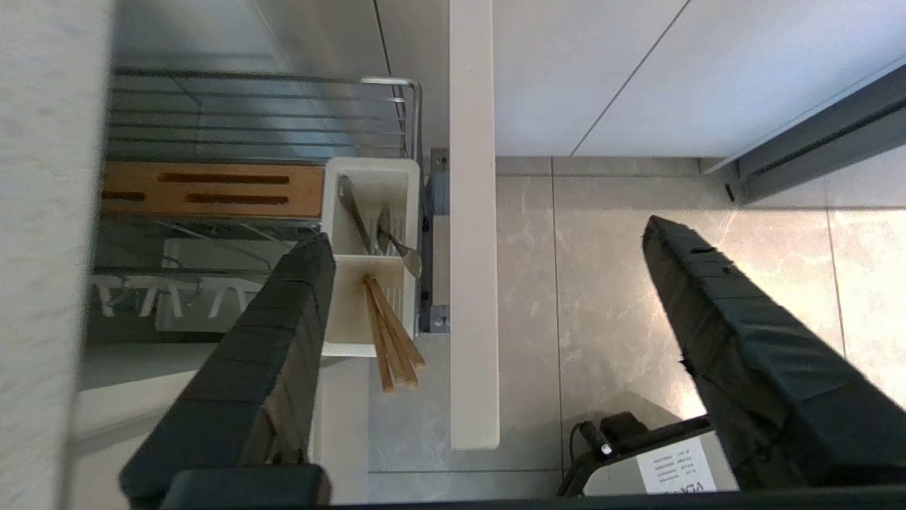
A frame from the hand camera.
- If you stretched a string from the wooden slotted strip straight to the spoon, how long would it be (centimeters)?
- Roughly 15.6 centimetres in a straight line.
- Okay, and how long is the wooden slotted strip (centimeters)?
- 19.7 centimetres end to end.
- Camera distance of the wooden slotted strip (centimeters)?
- I'd estimate 40.0 centimetres.
